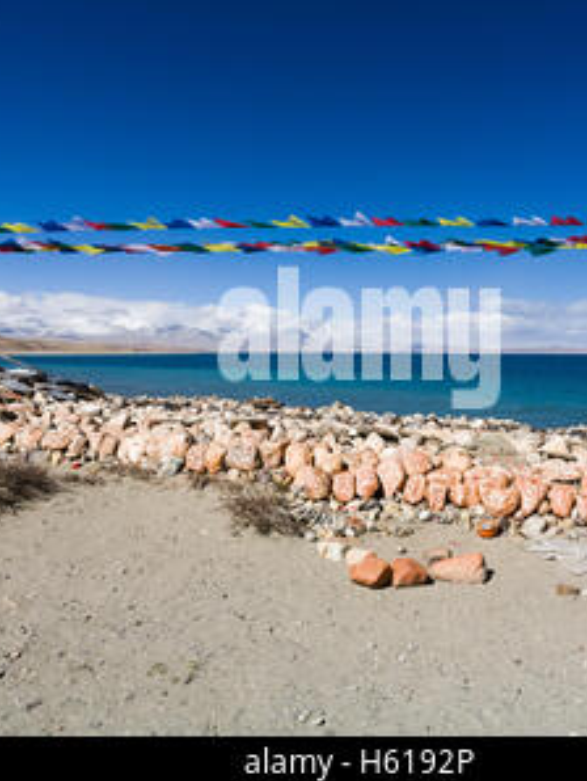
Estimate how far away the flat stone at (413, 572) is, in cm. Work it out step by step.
Edge pixels: (390, 579), (431, 579)
Physical span ~ 34.6 cm
Span in pixels = 431 - 390 = 41 px
Focal length ~ 540 px
Depth = focal length * physical span / span in pixels = 540 * 34.6 / 41 = 455.7 cm
